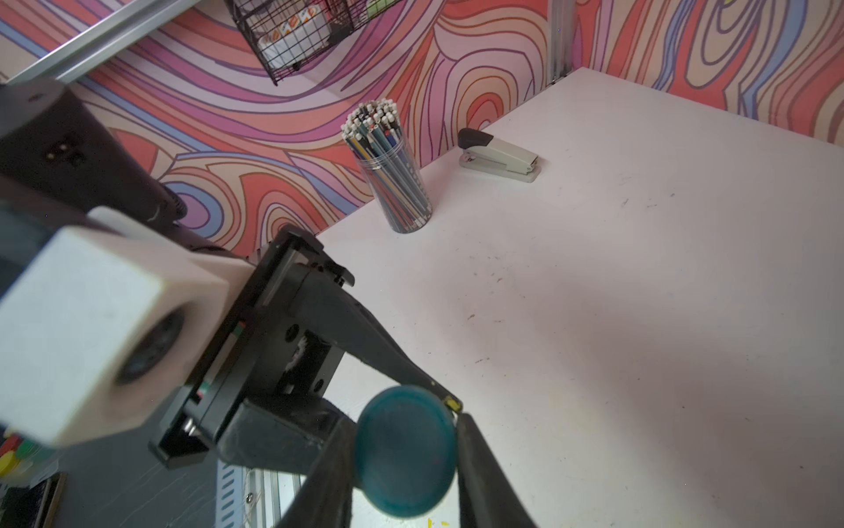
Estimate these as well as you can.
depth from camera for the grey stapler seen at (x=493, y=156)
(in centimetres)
Depth: 50.2 centimetres.
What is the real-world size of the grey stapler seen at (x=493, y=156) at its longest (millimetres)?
Roughly 146 millimetres at its longest.
